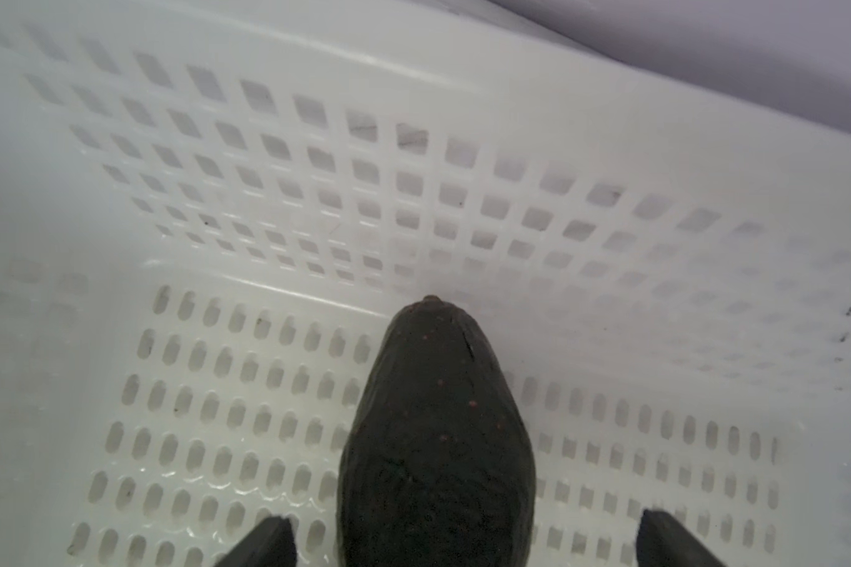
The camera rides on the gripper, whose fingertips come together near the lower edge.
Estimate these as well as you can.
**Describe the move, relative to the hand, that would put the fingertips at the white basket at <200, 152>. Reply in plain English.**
0.06 metres to the left, 0.07 metres up and 0.05 metres forward in the hand's frame.

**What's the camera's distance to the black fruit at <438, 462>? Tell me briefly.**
The camera is 0.11 metres from the black fruit at <438, 462>.

